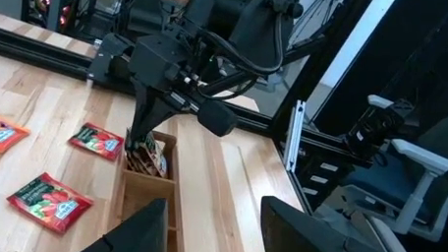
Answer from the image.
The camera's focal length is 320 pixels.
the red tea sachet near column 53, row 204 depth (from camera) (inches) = 14.7
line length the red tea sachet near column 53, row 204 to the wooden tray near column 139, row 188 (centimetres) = 10.4
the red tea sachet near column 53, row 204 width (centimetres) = 7.5
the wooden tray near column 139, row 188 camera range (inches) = 16.2
